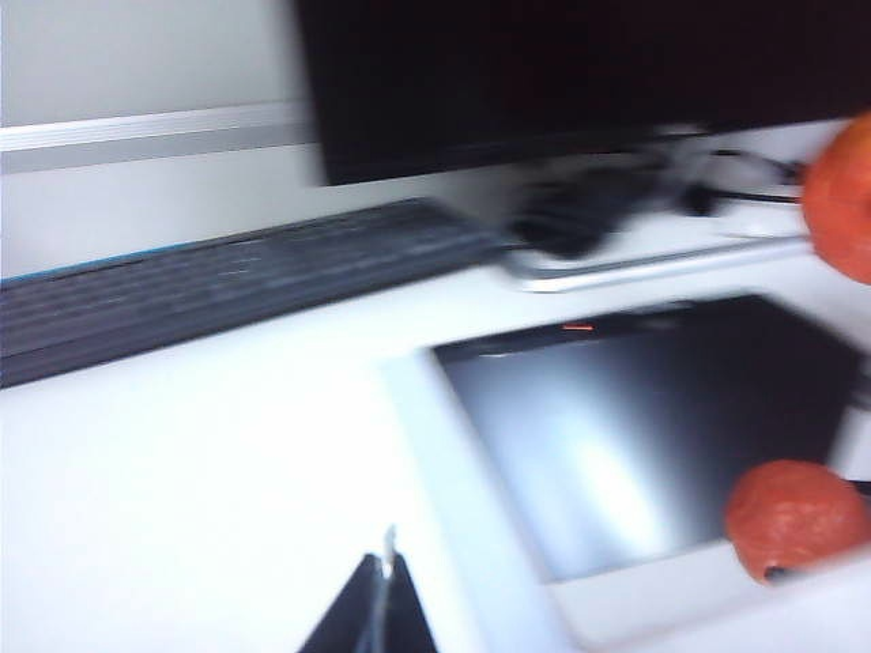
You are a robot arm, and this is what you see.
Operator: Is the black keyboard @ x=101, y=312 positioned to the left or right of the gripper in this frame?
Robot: left
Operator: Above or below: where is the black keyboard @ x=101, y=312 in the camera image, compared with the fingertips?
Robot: above
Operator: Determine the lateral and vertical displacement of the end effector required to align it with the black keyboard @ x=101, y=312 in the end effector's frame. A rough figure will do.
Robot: left 8 inches; down 4 inches
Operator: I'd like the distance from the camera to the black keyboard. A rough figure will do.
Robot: 15 inches
